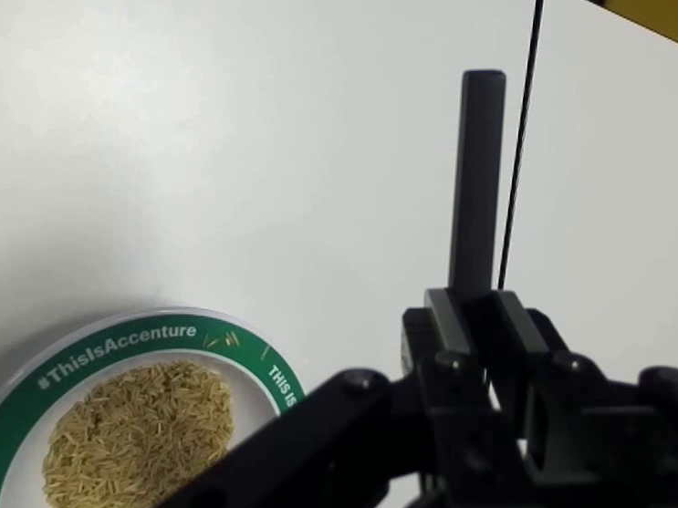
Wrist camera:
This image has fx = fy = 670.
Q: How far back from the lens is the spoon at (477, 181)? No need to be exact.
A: about 0.16 metres
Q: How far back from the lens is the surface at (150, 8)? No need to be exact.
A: about 0.32 metres
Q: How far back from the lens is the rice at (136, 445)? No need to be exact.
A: about 0.32 metres
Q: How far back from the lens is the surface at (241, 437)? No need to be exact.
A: about 0.35 metres
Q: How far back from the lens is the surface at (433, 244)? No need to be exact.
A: about 0.44 metres
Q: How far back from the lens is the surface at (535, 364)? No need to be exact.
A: about 0.13 metres
